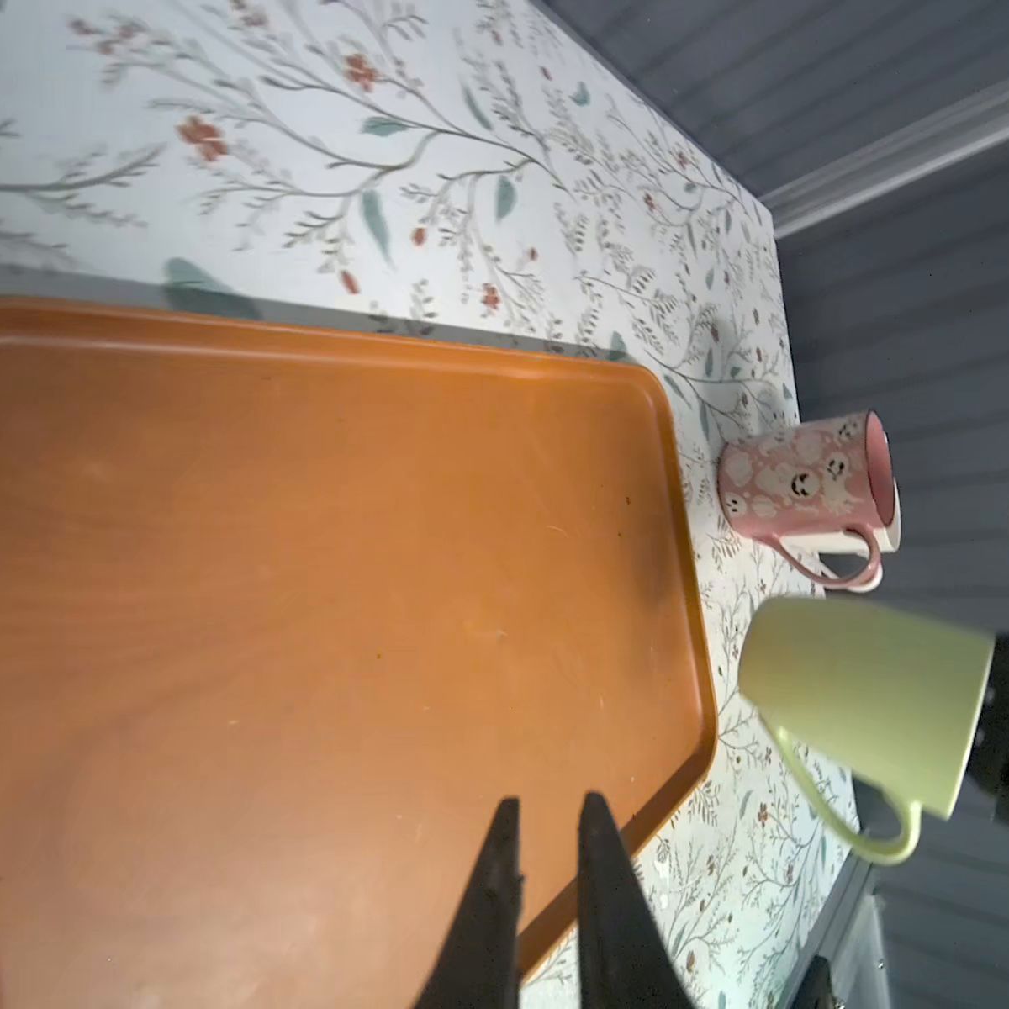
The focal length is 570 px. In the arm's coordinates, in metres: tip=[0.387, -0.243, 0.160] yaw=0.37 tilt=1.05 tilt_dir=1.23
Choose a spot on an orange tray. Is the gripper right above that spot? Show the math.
Orange tray: pixel (289, 583)
Going straight down, the gripper lands at: (233, 746)
Error right in the picture ≈ 0.011 m
Error up in the picture ≈ 0.050 m
Picture right, in the arm's axes = (cos(yaw), sin(yaw)) = (cos(0.37), sin(0.37)) = (0.932, 0.362)
Picture up, in the arm's axes = (-sin(yaw), cos(yaw)) = (-0.362, 0.932)
Move = error right * picture right + error up * picture up = 0.011 * (0.932, 0.362) + 0.050 * (-0.362, 0.932) = (-0.008, 0.051) m
New position = tip + move = (0.387, -0.243) + (-0.008, 0.051) = (0.379, -0.192) m
Distance to move = sqrt((-0.008)^2 + 0.051^2) = 0.052 m
Lined up (within 0.02 m)? 0.052 >= 0.02, so no
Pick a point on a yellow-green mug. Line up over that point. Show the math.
Yellow-green mug: pixel (861, 678)
Going straight down, the gripper lands at: (233, 746)
Error right in the picture ≈ 0.225 m
Error up in the picture ≈ 0.016 m
Picture right, in the arm's axes = (cos(yaw), sin(yaw)) = (cos(0.37), sin(0.37)) = (0.932, 0.362)
Picture up, in the arm's axes = (-sin(yaw), cos(yaw)) = (-0.362, 0.932)
Move = error right * picture right + error up * picture up = 0.225 * (0.932, 0.362) + 0.016 * (-0.362, 0.932) = (0.204, 0.096) m
New position = tip + move = (0.387, -0.243) + (0.204, 0.096) = (0.591, -0.147) m
Distance to move = sqrt(0.204^2 + 0.096^2) = 0.225 m
Lined up before the move (within 0.02 m)? 0.225 >= 0.02, so no
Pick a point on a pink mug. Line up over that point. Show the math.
Pink mug: pixel (805, 481)
Going straight down, the gripper lands at: (233, 746)
Error right in the picture ≈ 0.363 m
Error up in the picture ≈ 0.147 m
Picture right, in the arm's axes = (cos(yaw), sin(yaw)) = (cos(0.37), sin(0.37)) = (0.932, 0.362)
Picture up, in the arm's axes = (-sin(yaw), cos(yaw)) = (-0.362, 0.932)
Move = error right * picture right + error up * picture up = 0.363 * (0.932, 0.362) + 0.147 * (-0.362, 0.932) = (0.285, 0.268) m
New position = tip + move = (0.387, -0.243) + (0.285, 0.268) = (0.672, 0.025) m
Distance to move = sqrt(0.285^2 + 0.268^2) = 0.391 m
Lined up before the move (within 0.02 m)? 0.391 >= 0.02, so no
